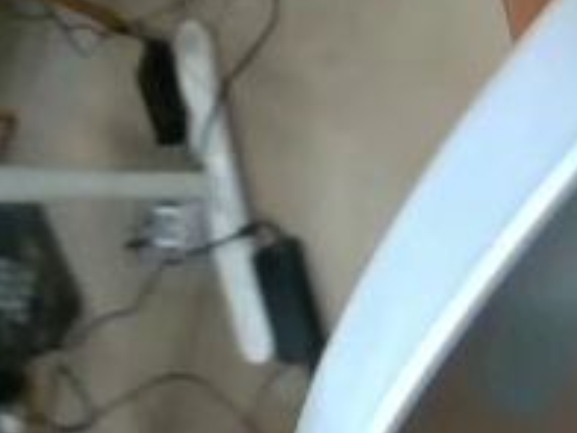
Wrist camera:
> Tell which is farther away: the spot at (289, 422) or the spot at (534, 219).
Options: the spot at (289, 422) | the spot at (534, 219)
the spot at (289, 422)
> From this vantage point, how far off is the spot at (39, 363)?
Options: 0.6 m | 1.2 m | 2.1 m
2.1 m
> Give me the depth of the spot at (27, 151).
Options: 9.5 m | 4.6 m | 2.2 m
2.2 m
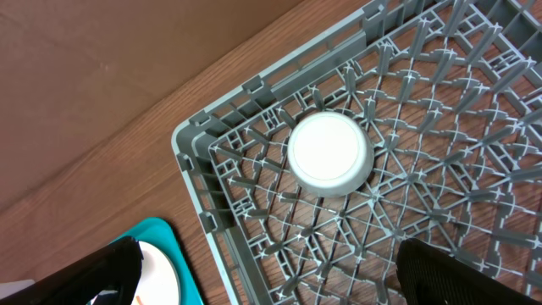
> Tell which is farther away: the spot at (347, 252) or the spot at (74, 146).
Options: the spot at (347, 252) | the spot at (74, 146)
the spot at (74, 146)
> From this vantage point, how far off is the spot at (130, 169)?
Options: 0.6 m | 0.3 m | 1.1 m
0.6 m
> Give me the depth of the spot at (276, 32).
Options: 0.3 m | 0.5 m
0.5 m
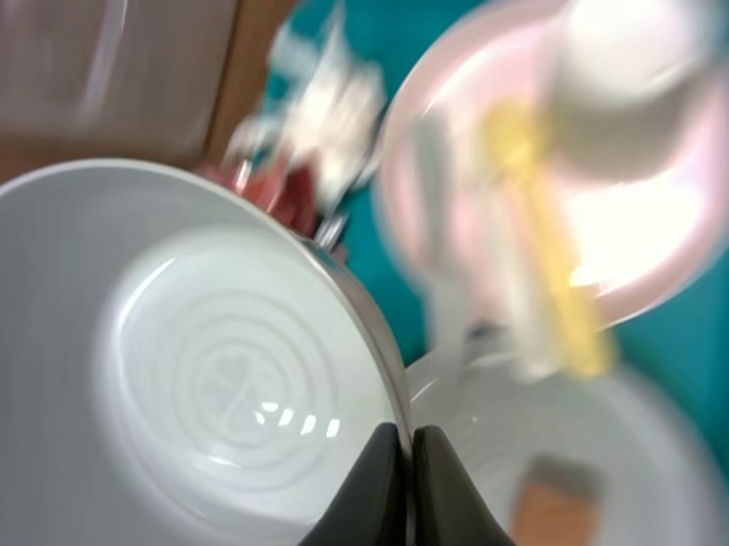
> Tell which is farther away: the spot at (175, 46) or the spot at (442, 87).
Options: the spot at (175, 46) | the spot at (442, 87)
the spot at (175, 46)
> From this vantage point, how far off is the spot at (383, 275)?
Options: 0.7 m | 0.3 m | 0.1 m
0.3 m
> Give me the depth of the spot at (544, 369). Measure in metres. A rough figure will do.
0.2 m
